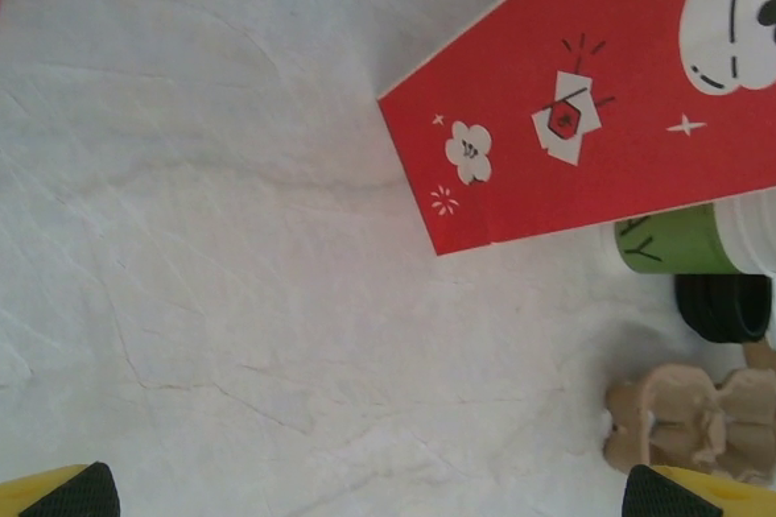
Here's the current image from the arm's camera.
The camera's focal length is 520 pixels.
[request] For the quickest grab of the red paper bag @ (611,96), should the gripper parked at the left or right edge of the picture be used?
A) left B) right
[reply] B
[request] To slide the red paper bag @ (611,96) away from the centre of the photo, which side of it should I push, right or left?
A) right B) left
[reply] B
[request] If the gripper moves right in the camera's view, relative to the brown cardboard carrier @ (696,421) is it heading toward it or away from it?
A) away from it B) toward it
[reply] B
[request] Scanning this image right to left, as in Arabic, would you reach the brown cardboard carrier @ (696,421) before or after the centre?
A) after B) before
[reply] B
